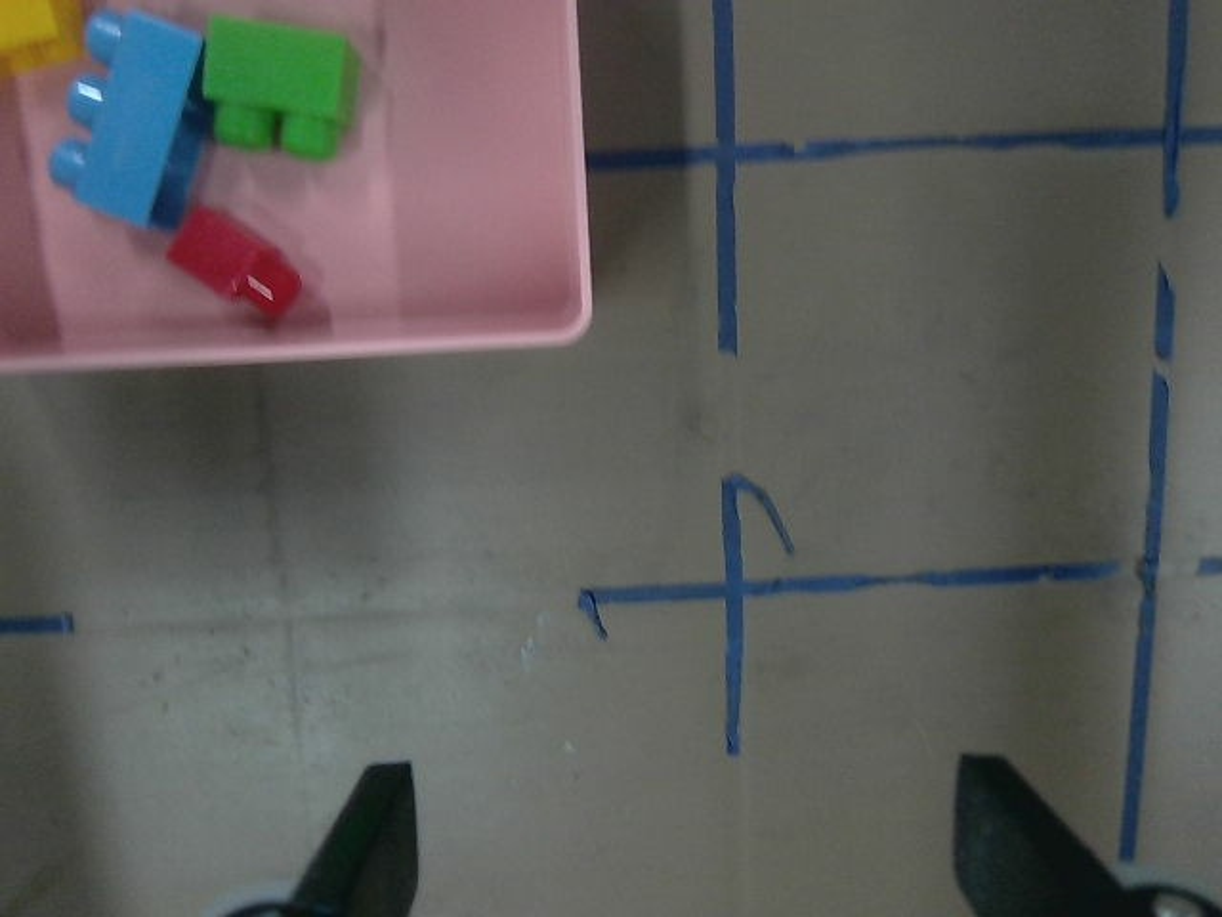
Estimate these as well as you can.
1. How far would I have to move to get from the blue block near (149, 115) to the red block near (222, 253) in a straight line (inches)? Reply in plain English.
The distance from the blue block near (149, 115) to the red block near (222, 253) is 2.7 inches.
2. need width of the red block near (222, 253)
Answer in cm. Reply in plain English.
The breadth of the red block near (222, 253) is about 3.4 centimeters.
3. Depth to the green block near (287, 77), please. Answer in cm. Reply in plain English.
The depth of the green block near (287, 77) is 41.1 centimeters.
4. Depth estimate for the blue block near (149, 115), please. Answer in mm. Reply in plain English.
The estimated depth of the blue block near (149, 115) from the camera is 413 millimeters.
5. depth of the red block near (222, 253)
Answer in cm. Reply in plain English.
The distance between the lens and the red block near (222, 253) is 42.9 centimeters.
